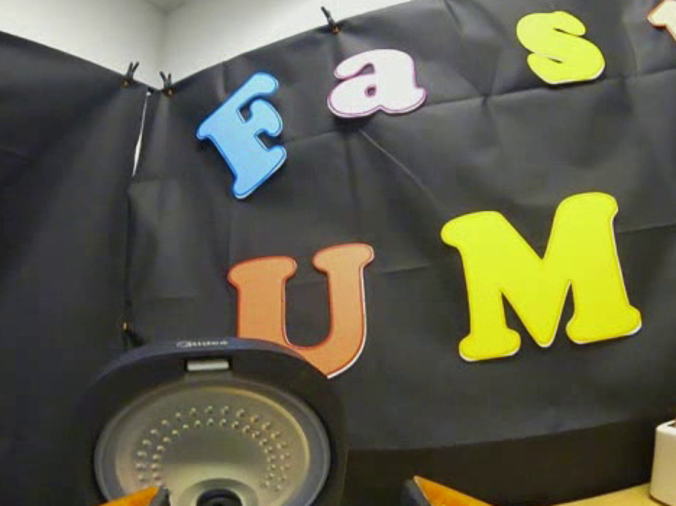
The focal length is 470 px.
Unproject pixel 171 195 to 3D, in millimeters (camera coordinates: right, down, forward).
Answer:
(-391, -160, 1033)

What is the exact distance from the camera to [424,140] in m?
0.84

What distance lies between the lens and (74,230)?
0.90 metres

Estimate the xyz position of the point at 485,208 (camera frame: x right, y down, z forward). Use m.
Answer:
(0.256, -0.090, 0.765)

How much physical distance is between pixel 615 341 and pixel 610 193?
0.28 metres

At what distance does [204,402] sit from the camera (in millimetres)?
300

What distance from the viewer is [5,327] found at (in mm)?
720

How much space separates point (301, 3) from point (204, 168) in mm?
855

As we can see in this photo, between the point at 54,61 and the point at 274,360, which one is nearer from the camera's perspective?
the point at 274,360

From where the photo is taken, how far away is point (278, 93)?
1010 mm

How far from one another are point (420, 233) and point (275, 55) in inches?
25.31

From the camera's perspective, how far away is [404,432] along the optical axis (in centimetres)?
72.1

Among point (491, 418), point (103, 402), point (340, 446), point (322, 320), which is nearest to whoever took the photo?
point (103, 402)

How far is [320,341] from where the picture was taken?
0.82 metres

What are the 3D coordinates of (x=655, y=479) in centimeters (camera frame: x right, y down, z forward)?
(53.3, 39.1, 52.8)

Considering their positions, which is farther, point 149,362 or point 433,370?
point 433,370

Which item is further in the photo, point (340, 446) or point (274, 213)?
point (274, 213)

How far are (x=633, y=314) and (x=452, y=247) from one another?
1.117 feet

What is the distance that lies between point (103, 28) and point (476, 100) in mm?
1399

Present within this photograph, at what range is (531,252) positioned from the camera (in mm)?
720

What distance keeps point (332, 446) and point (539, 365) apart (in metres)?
0.48

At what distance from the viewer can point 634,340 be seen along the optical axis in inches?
24.64

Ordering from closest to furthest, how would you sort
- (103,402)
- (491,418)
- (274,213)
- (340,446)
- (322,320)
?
(103,402) → (340,446) → (491,418) → (322,320) → (274,213)
